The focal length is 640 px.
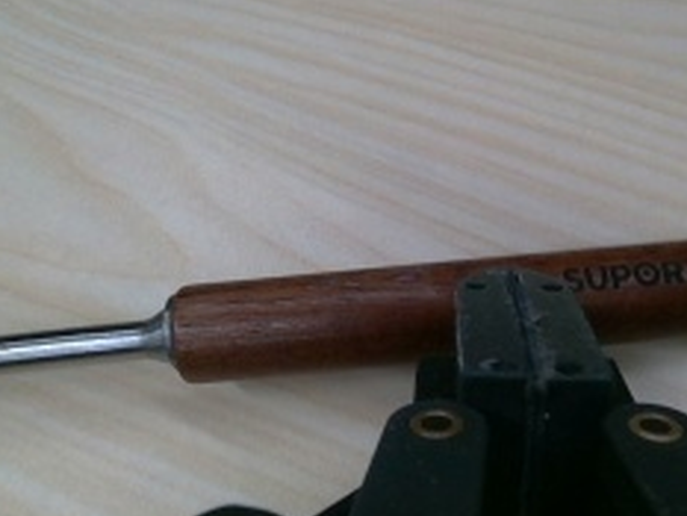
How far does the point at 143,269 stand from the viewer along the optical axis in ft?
0.465

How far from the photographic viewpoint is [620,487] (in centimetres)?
6.0

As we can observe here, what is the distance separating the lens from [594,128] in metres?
0.145

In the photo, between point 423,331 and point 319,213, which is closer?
point 423,331

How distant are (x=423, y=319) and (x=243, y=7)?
0.395 feet

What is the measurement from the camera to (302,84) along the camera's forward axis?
0.533 feet

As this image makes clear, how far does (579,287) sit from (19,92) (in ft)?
0.480

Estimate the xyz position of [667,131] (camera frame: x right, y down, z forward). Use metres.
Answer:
(0.076, -0.030, 0.141)

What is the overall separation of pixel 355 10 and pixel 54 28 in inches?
3.11

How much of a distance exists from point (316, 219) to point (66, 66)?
82mm

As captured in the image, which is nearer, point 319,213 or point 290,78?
point 319,213

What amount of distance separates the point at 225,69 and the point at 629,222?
0.105 meters

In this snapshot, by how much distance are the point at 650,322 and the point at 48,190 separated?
0.430 feet

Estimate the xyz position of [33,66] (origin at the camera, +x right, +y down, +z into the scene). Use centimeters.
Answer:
(-7.7, -4.8, 17.6)

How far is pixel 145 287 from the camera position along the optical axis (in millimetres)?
140

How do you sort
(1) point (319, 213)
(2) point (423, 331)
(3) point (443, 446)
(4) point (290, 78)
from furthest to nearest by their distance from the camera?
(4) point (290, 78), (1) point (319, 213), (2) point (423, 331), (3) point (443, 446)

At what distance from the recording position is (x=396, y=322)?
0.094 m

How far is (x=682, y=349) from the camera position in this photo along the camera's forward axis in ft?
0.379

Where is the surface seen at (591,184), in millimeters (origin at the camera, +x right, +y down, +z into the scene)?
(55, -17, 137)

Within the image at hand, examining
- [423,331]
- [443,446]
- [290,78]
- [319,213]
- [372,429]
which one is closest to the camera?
[443,446]

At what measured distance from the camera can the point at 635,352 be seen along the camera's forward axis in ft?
0.353

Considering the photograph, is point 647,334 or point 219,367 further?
point 219,367

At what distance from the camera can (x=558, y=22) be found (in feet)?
0.534
